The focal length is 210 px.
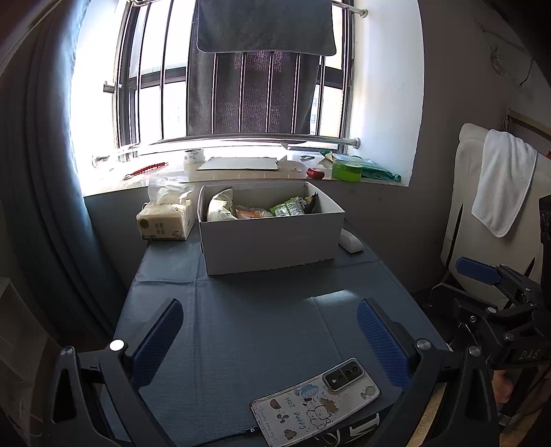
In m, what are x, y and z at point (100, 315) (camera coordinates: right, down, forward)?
(-0.590, 0.265, 0.519)

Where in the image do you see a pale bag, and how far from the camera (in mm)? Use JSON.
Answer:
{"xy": [220, 206], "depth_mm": 406}

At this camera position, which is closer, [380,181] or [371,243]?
[380,181]

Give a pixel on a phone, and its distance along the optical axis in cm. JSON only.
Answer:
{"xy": [315, 402], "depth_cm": 19.6}

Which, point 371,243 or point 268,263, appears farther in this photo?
point 371,243

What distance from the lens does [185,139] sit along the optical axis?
837mm

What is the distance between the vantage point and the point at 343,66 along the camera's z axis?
807 mm

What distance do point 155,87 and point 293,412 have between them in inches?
46.21

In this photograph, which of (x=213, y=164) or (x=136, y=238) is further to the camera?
(x=213, y=164)

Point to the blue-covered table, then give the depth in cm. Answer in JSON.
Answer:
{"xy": [241, 327], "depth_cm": 30.6}

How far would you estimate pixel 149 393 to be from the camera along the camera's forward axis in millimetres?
188

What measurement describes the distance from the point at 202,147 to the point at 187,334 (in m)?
0.851

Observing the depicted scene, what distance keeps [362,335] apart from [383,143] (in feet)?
2.740

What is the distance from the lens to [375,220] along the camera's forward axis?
0.722 m

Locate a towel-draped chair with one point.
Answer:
(503, 186)

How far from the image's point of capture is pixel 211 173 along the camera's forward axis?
2.015 feet

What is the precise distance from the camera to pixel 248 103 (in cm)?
81.8

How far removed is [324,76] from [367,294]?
101.8 cm

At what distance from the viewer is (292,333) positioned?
11.85 inches

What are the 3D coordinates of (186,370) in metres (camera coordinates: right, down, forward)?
(-0.115, 0.180, 0.232)

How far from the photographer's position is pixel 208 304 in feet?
1.116

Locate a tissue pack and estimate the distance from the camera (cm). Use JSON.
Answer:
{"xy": [165, 220], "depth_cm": 46.5}

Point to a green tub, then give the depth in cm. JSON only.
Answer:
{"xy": [346, 169], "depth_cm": 59.7}
